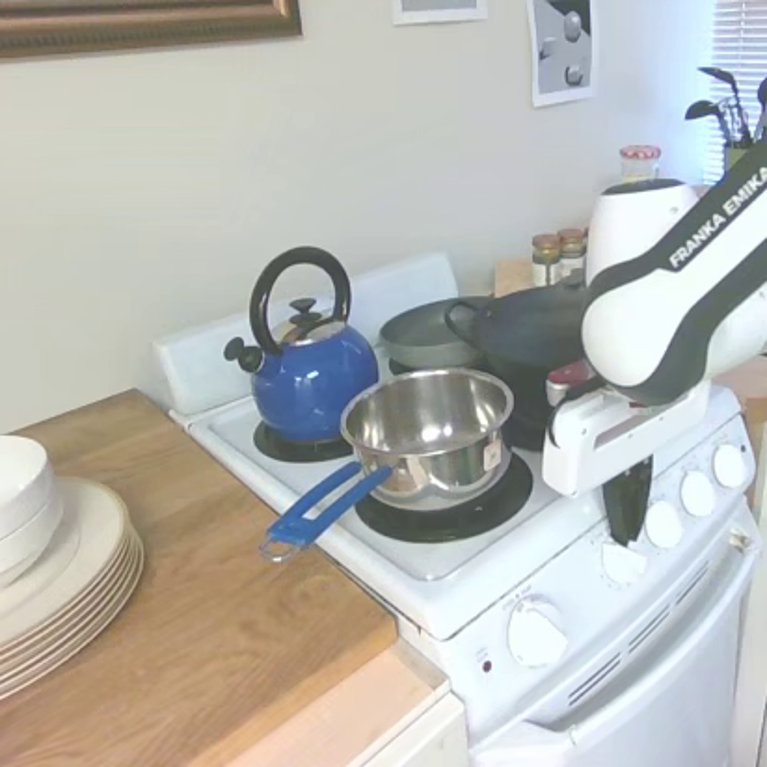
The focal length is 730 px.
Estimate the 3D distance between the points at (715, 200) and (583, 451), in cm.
26.0
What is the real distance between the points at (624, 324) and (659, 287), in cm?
3.4
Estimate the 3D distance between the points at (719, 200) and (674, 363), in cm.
10.6
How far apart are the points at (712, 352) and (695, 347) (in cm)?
2.4
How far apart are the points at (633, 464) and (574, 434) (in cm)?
10.9
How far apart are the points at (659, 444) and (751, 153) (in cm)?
34.3
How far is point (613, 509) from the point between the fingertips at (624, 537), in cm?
4.1
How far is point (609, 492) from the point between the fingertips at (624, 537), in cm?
6.0
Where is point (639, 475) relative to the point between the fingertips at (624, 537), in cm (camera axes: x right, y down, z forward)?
0.7, -6.7, -3.2
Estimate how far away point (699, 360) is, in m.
0.463
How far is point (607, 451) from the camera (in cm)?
62.9
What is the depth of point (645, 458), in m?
0.683
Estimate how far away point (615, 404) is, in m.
0.620
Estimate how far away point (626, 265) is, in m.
0.482
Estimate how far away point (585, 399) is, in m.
0.615
